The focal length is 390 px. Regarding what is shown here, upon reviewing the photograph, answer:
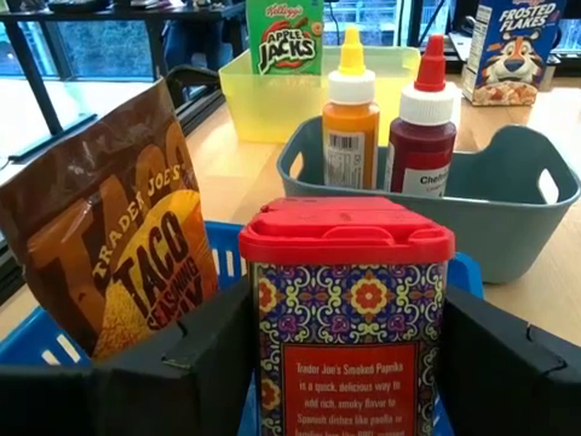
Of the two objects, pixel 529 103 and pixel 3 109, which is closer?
pixel 529 103

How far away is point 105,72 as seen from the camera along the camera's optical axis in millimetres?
3651

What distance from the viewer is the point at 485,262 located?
201 millimetres

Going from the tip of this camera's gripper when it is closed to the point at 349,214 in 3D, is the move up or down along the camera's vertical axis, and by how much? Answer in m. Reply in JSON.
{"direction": "up", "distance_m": 0.021}

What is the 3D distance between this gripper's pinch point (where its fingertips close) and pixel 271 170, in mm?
244

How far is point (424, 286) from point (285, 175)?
0.138 metres

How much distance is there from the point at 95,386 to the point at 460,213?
179mm

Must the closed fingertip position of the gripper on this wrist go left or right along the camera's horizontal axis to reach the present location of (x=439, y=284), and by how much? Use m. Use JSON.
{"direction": "right", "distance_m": 0.018}

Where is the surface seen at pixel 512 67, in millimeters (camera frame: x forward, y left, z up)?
(423, -245, 166)

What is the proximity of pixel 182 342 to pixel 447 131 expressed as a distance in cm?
17.7

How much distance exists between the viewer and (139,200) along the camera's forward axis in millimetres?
115

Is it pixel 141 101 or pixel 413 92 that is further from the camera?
pixel 413 92

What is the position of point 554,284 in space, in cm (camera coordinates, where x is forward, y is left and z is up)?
(21.4, -14.9, -3.7)

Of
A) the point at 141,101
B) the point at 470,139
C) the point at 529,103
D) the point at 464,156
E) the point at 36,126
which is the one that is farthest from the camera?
the point at 36,126

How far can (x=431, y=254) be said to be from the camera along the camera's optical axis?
78 mm

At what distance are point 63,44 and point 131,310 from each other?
431.9cm

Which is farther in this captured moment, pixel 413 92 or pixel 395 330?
pixel 413 92

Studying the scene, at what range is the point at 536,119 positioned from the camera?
412 mm

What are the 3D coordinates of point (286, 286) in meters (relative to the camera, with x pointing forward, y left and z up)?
(0.080, 0.001, -0.014)

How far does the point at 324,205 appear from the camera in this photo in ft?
0.347

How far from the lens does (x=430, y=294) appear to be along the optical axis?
0.264 ft

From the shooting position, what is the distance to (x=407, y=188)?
215 mm

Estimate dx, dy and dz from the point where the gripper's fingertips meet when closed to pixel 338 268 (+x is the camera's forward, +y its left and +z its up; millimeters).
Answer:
(-30, 4, 10)

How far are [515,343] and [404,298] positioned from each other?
2.1cm

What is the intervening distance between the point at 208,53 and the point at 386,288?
8.826ft

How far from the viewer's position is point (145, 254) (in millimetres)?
118

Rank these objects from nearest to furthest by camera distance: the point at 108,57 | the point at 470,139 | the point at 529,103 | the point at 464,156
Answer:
1. the point at 464,156
2. the point at 470,139
3. the point at 529,103
4. the point at 108,57
